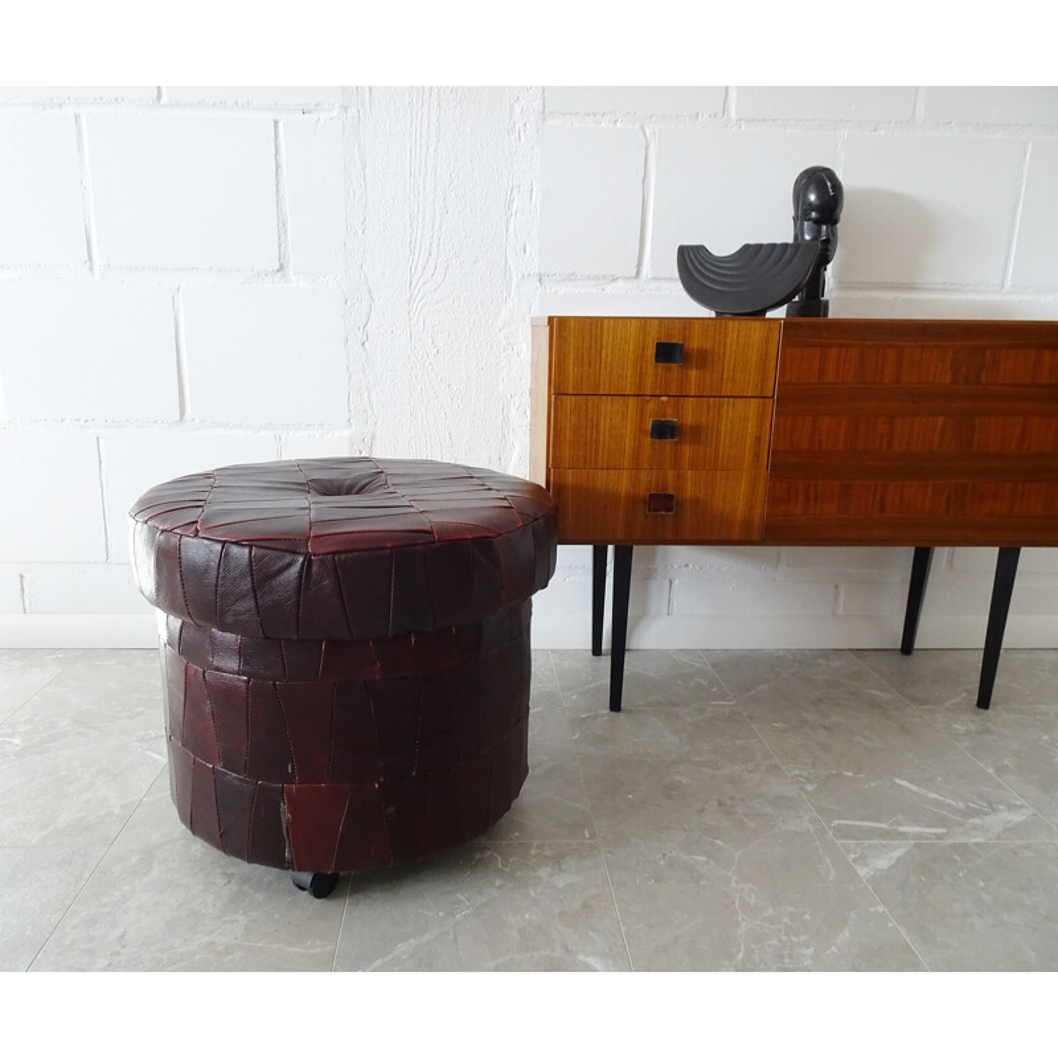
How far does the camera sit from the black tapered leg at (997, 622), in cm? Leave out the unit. 188
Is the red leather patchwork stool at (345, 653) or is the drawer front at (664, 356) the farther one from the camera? drawer front
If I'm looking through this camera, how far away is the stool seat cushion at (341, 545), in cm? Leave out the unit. 126
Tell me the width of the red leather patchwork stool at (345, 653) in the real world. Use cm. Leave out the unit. 49
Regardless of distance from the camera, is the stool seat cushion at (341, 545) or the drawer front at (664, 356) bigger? stool seat cushion
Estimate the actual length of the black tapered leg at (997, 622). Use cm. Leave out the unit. 26
